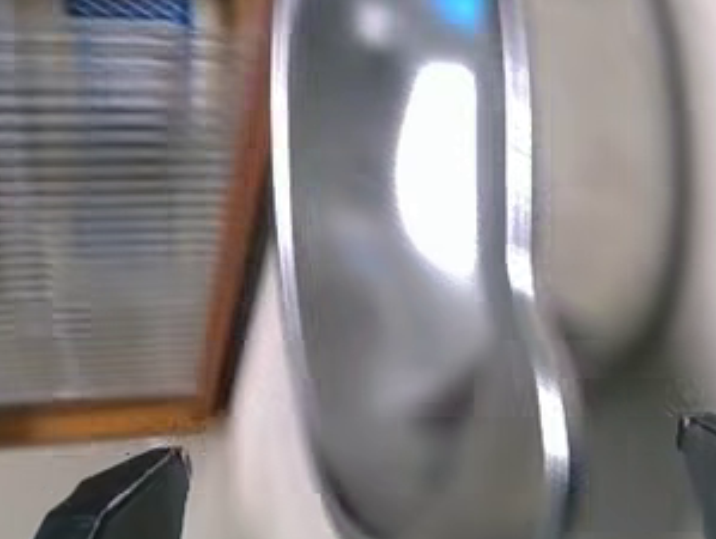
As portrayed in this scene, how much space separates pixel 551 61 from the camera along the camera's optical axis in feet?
0.39

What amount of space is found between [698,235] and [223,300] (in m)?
0.33

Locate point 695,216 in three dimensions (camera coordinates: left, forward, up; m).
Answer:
(-0.047, 0.135, 0.007)

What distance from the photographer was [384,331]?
0.22 meters

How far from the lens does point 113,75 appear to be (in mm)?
356

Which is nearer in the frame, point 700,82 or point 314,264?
point 700,82

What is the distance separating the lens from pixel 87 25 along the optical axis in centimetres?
34.2

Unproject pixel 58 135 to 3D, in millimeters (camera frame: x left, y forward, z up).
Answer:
(115, 364, 51)

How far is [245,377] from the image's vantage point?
0.46 metres

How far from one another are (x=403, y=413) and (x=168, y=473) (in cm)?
10.4

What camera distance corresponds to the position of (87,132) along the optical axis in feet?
1.21

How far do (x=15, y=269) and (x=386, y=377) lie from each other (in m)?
0.25

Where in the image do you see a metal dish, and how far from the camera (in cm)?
(369, 161), 22.1 cm

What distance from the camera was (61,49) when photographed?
1.128ft

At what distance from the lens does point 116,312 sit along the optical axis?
440 millimetres
